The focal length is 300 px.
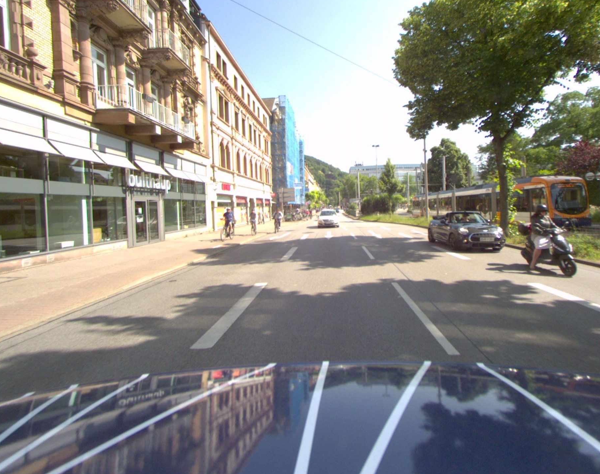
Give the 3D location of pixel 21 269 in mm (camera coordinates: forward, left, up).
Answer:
(9353, 7785, -858)

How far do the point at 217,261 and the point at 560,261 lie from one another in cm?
991

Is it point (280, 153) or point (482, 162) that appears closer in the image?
point (482, 162)

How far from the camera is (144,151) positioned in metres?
14.5

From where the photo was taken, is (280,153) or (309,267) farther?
(280,153)

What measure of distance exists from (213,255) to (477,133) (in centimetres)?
1166

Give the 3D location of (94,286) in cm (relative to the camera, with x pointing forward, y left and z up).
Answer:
(771, 480, -114)

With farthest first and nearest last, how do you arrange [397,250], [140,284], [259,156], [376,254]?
[259,156] > [397,250] > [376,254] > [140,284]

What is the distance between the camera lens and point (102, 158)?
11.9 meters

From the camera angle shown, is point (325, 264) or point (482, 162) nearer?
point (325, 264)

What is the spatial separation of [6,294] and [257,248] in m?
8.01

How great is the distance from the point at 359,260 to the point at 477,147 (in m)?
40.9

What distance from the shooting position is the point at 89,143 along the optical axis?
37.3 feet

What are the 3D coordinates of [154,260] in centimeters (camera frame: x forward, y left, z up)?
(1124, 505, -78)

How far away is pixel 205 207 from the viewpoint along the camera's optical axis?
2149 centimetres

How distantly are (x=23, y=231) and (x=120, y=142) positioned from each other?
27.5 ft

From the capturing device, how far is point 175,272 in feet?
30.1

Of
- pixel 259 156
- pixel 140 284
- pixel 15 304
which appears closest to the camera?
pixel 15 304

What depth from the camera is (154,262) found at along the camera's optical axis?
10.7 metres

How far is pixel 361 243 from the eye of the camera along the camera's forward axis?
13.7 metres

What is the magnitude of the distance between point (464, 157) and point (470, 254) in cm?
5810

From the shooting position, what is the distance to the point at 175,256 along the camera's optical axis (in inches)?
469

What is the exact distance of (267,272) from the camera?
841cm
